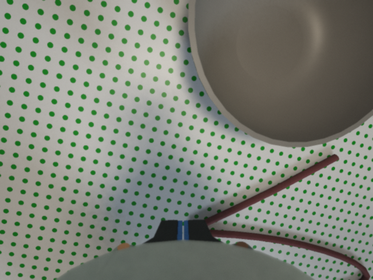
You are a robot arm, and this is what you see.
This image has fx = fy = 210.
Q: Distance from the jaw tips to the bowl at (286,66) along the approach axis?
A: 6 centimeters or so.
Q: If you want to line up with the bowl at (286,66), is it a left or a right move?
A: My answer: right.
